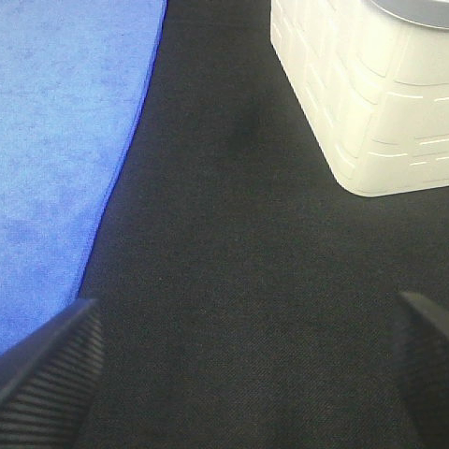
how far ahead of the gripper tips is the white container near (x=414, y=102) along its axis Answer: 26.3 centimetres forward.
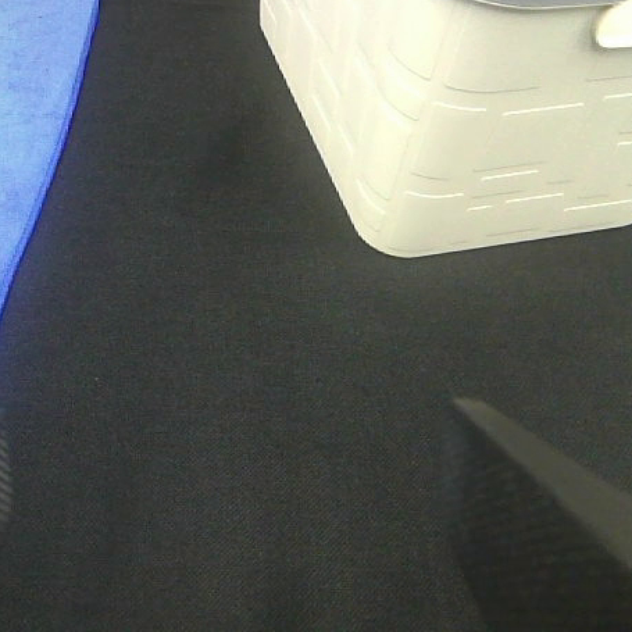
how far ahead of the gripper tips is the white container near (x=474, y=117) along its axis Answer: 26.3 centimetres forward.
